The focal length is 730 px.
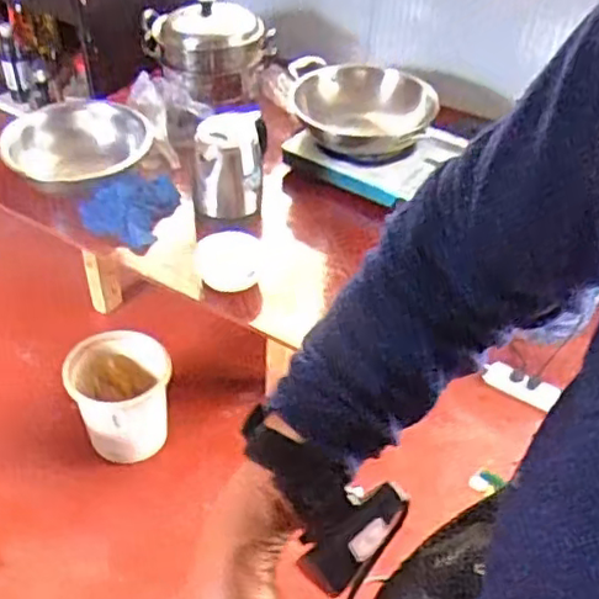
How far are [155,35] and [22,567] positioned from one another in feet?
3.75

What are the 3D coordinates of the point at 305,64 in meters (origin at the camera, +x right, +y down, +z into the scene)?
(0.009, -0.510, 1.656)

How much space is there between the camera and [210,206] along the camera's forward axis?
142.7 centimetres

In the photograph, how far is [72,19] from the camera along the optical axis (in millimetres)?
1784

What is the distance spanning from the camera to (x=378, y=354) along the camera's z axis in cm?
38.3

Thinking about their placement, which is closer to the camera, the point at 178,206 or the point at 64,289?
the point at 178,206

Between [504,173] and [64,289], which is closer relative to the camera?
[504,173]

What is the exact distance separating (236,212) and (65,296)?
22.72 inches

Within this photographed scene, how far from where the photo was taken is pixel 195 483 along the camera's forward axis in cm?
146.7

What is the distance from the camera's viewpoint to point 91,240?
1404 mm

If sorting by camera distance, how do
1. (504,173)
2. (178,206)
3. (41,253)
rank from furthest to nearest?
(41,253) → (178,206) → (504,173)

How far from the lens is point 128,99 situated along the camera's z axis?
1.65 metres

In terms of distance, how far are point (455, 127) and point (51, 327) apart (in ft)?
3.39

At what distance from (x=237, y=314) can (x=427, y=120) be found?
578mm

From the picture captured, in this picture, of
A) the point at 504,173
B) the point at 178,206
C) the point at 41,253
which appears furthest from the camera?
the point at 41,253

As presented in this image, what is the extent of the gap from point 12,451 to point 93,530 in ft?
1.15

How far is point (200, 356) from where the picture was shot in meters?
1.90

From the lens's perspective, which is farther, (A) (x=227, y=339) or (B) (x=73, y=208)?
(A) (x=227, y=339)

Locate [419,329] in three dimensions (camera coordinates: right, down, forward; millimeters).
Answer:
(61, 16, 378)

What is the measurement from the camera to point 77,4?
164.4 centimetres

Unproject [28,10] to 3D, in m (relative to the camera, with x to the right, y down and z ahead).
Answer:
(-0.663, -0.702, 1.811)

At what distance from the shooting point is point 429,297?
0.37 metres

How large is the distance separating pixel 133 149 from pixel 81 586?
2.853 ft
